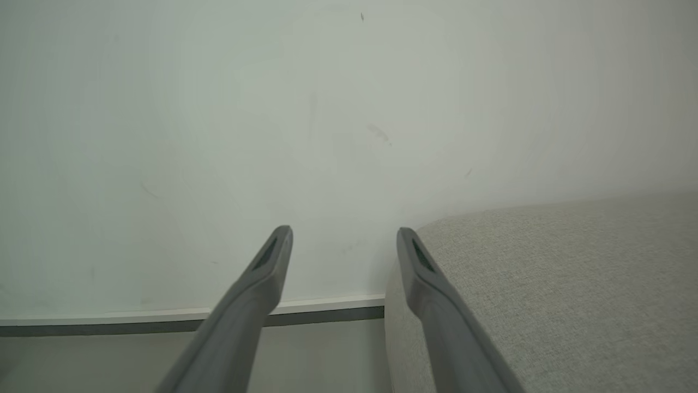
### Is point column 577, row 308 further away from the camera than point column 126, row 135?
No.

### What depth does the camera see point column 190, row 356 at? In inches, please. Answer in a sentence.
The distance from the camera to point column 190, row 356 is 2.3 in.

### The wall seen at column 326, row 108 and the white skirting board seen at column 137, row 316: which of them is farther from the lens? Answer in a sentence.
Comparing how far the wall seen at column 326, row 108 and the white skirting board seen at column 137, row 316 are from the camera, the farther is the white skirting board.

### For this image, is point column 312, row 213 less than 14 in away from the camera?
No.

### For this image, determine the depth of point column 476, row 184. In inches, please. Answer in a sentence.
The estimated depth of point column 476, row 184 from the camera is 19.1 in.

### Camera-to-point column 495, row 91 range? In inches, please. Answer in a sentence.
The camera is separated from point column 495, row 91 by 16.2 in.

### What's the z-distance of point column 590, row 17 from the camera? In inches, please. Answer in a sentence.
Relative to the camera, point column 590, row 17 sits at a depth of 14.3 in.

